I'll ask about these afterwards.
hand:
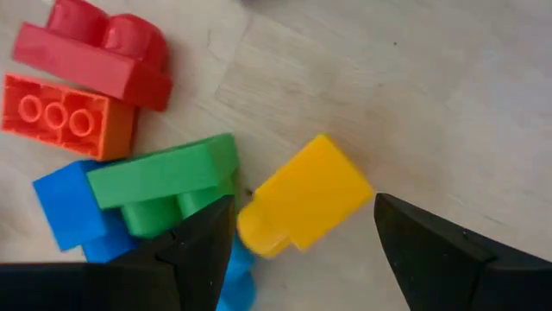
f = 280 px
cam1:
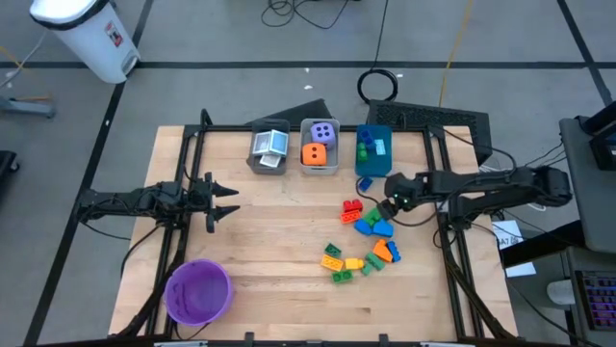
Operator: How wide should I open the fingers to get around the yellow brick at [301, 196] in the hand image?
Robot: About 0.033 m.
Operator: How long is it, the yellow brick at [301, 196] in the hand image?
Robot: About 0.060 m.
